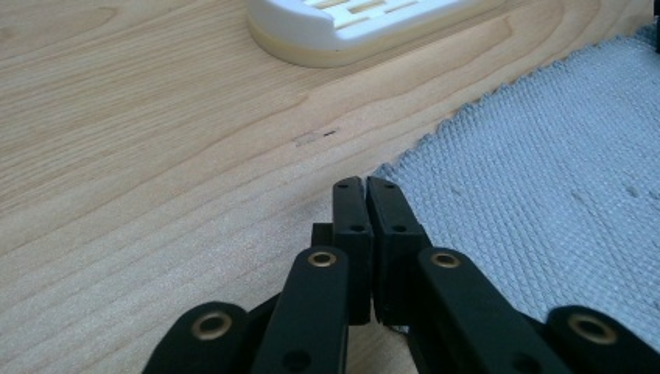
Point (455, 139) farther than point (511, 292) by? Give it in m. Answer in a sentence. In this image, point (455, 139) is behind point (511, 292) by roughly 0.043m.
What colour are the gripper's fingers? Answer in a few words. Black
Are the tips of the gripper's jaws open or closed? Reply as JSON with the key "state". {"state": "closed"}
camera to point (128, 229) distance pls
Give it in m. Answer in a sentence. The distance from the camera to point (128, 229) is 0.106m.
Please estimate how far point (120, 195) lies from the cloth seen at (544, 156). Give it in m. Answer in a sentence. The distance separating point (120, 195) and the cloth seen at (544, 156) is roughly 0.162m.
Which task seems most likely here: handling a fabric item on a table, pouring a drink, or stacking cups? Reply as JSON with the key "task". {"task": "handling a fabric item on a table"}
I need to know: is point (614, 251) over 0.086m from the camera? yes
